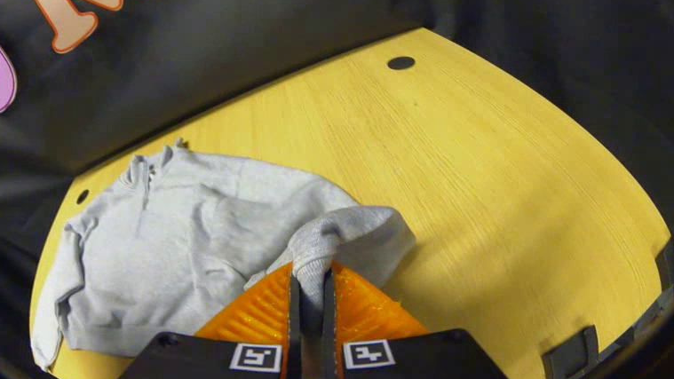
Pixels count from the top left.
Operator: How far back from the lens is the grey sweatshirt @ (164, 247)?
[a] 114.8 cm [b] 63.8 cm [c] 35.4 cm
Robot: c
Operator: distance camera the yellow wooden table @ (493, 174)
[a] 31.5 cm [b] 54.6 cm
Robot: a
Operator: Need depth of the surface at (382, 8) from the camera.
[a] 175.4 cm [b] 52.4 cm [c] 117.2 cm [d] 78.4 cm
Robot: b
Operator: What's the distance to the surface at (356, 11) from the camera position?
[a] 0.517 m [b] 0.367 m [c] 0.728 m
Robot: a
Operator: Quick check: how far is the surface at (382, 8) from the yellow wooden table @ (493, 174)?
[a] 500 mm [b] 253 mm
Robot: a
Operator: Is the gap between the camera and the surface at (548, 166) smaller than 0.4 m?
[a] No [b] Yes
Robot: b
